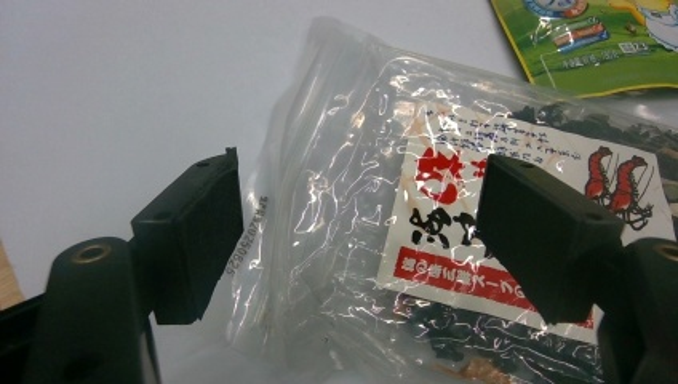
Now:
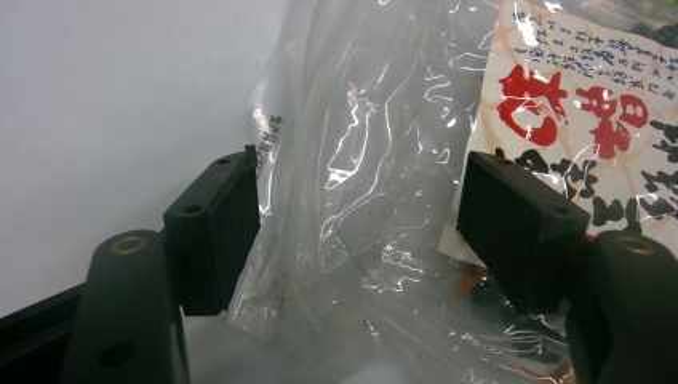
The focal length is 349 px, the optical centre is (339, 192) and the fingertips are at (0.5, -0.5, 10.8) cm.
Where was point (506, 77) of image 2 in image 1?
[420, 157]
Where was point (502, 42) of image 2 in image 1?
[417, 132]
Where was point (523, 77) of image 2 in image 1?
[433, 156]
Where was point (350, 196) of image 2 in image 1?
[309, 249]
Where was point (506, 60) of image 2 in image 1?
[420, 145]
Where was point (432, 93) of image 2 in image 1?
[366, 173]
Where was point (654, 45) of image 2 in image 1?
[527, 125]
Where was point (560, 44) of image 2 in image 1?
[458, 130]
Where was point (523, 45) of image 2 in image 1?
[432, 133]
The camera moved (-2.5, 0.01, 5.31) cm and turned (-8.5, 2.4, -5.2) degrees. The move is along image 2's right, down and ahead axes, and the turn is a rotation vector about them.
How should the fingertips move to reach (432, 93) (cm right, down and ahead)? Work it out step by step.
In image 1: (366, 173)
Lens distortion: small
Without the rotation = (366, 173) rotated by (8.5, -2.4, 5.2) degrees = (356, 122)
Parallax in x = 356 − 432 = -76 px
Pixels from centre = 356 − 339 = 17 px
Depth = (focal length × move right − pixels from centre × move ahead) / parallax = (349 × (-2.5) − 17 × 5.31) / (-76) = (-872.5 − 90.27) / (-76) = -962.77 / (-76) = 12.7 cm
Right of the camera = (x − centre x) × depth / focal length = (432 − 339) × 12.7 / 349 = 3.4 cm
Down from the camera = (y − centre y) × depth / focal length = (93 − 192) × 12.7 / 349 = -3.6 cm
From the fingertips = (right, down, depth) − fingertips = (3.4, -3.6, 12.7) − (0.5, -0.5, 10.8) = (2.9, -3.1, 1.9) cm
Between the fingers? no
